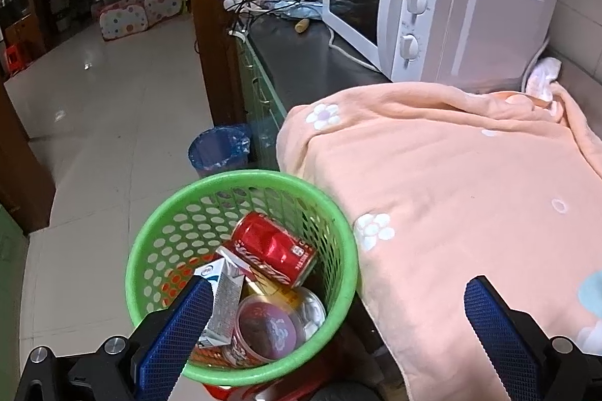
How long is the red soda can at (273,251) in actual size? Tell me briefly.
Approximately 11.4 cm.
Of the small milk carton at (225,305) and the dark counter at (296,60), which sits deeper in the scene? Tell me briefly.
It would be the dark counter.
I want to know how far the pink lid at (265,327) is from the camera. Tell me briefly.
I'd estimate 39.2 cm.
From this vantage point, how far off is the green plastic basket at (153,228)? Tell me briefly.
It's roughly 34.5 cm from the lens.
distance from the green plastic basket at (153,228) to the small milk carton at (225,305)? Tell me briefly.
13.2 cm
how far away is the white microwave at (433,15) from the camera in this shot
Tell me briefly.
Roughly 35.7 cm from the viewpoint.
